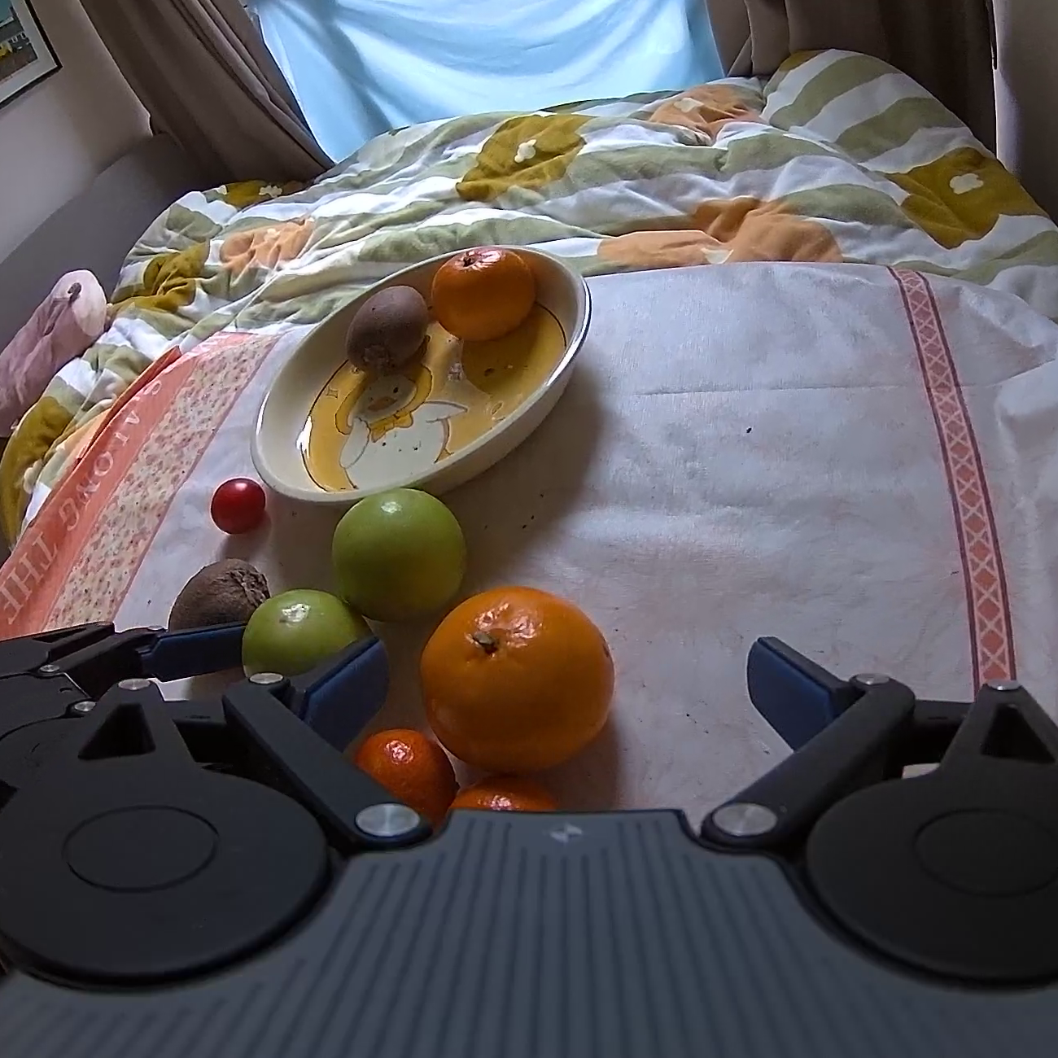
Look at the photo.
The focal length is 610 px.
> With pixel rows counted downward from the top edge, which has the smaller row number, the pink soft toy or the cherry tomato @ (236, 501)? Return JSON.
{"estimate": "the pink soft toy"}
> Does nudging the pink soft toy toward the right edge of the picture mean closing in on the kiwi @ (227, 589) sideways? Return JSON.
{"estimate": "yes"}
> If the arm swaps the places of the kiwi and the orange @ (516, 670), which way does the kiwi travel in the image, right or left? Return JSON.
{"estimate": "right"}
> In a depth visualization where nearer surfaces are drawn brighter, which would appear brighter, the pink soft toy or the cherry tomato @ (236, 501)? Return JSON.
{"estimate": "the cherry tomato"}
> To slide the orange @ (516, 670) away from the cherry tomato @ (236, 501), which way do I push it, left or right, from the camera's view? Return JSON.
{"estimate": "right"}
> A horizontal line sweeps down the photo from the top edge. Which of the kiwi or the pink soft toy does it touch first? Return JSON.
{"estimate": "the pink soft toy"}
